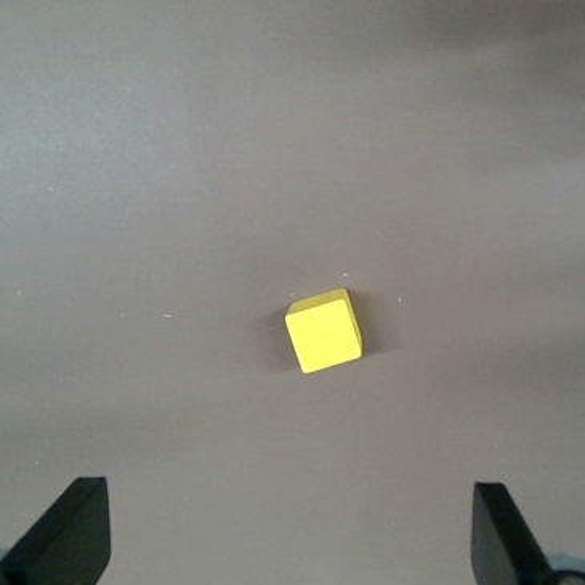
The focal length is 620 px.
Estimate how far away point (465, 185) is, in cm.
51.0
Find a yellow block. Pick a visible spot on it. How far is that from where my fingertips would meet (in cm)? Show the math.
Where the fingertips would meet: at (296, 497), depth ≈ 16.4 cm
Yellow block: at (324, 332), depth ≈ 48.1 cm
Forward = object depth − fingertip depth = 48.1 − 16.4 = 31.7 cm
Right of the fingertips ≈ 0.1 cm
Down from the fingertips ≈ -1.3 cm
Straight-line distance = √(forward² + right² + down²) = √(31.7² + 0.1² + (-1.3)²) = 31.7 cm
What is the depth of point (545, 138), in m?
0.502
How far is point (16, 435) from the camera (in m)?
0.559
